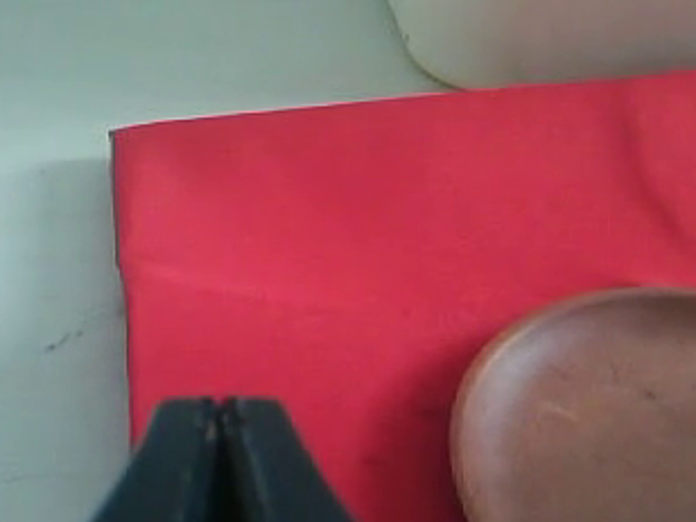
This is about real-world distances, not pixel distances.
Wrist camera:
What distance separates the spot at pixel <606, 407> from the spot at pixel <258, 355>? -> 102 millimeters
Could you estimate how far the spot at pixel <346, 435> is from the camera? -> 328 millimeters
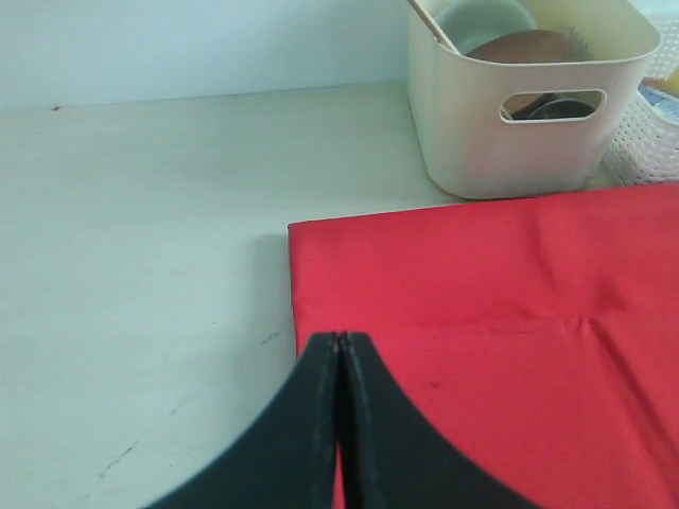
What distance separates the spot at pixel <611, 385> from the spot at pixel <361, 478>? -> 344 millimeters
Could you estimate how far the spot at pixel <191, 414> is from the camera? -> 350 millimeters
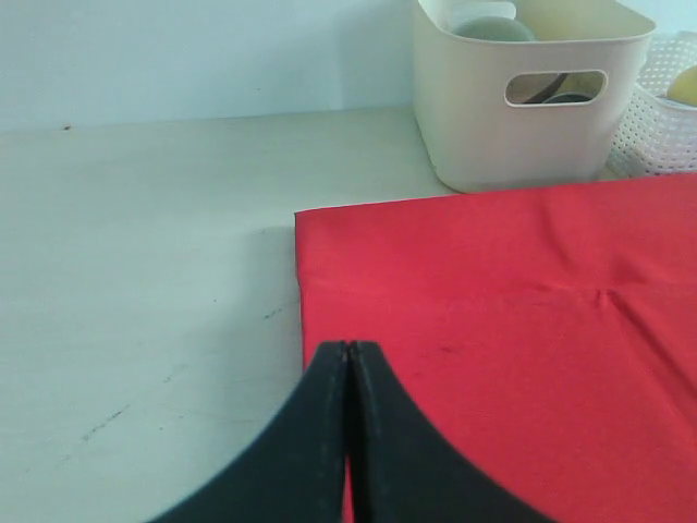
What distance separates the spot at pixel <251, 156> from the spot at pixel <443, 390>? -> 346 millimeters
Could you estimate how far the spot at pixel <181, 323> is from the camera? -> 367 millimeters
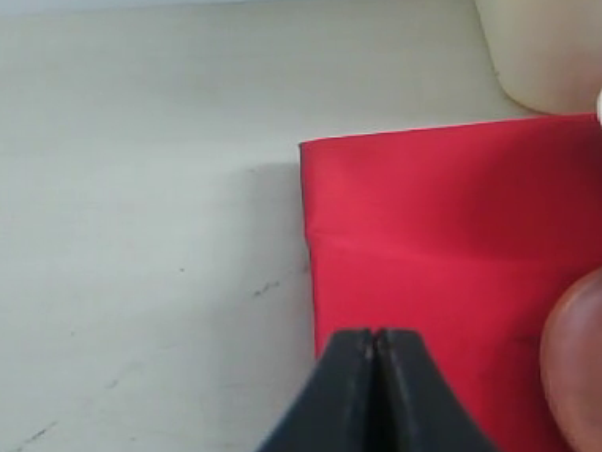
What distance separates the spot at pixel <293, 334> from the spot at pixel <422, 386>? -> 263 millimeters
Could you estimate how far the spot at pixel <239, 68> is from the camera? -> 565 millimeters
